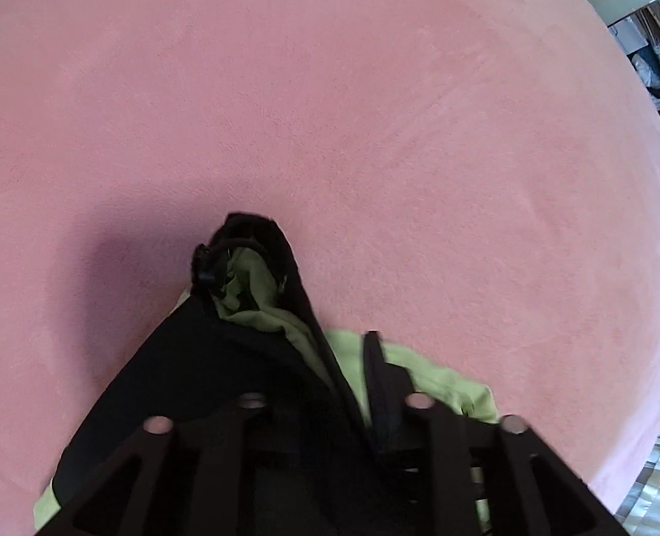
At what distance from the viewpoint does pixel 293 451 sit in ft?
0.230

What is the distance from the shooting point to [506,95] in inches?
8.49

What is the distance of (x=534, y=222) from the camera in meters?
0.209

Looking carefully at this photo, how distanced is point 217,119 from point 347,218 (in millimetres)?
94

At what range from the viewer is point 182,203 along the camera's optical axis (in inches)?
5.82

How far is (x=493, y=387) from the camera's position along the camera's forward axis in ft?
0.623

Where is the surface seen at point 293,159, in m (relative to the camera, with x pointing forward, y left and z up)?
(0.164, 0.020, 0.059)

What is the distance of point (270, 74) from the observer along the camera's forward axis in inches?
6.45

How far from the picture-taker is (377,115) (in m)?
0.179

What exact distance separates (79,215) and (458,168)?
238 millimetres

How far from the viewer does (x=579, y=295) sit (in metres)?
0.223

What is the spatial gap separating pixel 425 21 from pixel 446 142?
129mm

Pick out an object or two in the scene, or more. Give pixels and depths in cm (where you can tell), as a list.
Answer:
- black garment (211, 376)
- pink bed (332, 98): 17.2 cm

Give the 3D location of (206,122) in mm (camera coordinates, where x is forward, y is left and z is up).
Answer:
(153, 69, 82)

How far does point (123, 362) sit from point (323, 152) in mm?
162

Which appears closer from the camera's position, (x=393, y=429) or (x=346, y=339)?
(x=393, y=429)

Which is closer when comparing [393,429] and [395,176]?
[393,429]
